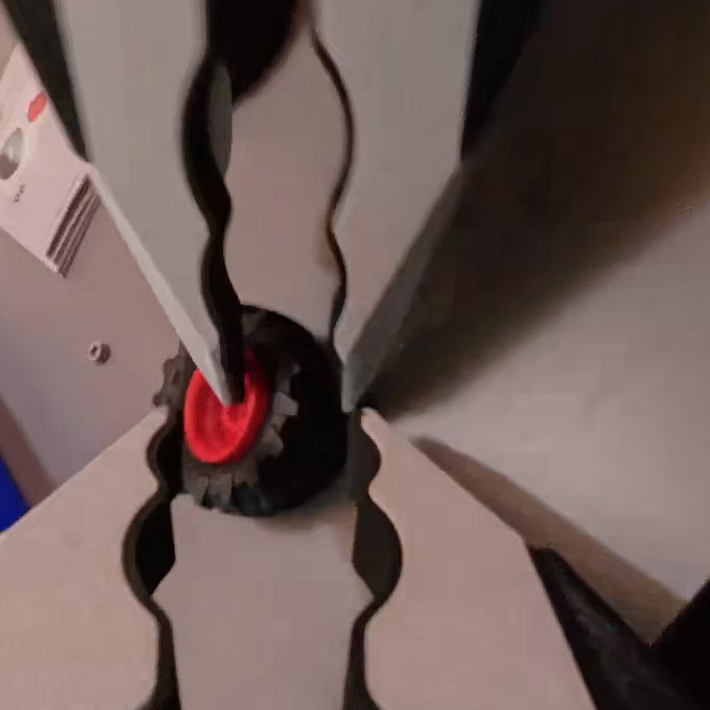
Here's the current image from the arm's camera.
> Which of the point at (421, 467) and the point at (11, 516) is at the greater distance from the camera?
point at (11, 516)
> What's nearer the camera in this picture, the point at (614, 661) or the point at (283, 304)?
point at (614, 661)
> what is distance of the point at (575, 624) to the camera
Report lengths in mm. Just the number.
82
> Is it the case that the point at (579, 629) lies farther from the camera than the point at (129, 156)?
No.
